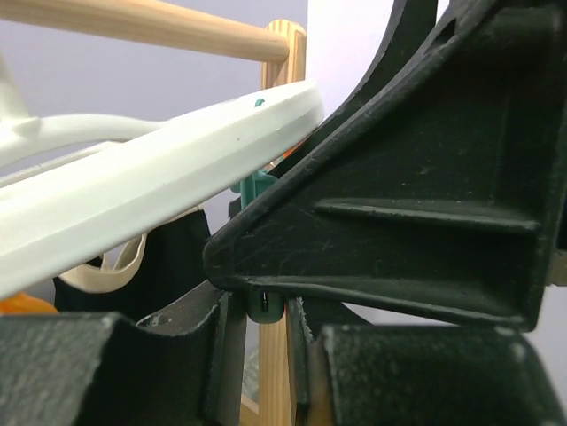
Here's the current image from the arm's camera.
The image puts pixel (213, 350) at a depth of 7.6 cm.
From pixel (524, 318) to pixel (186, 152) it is 8.7 cm.
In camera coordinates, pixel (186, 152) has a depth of 8.1 cm.
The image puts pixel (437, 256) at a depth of 8.8 cm.
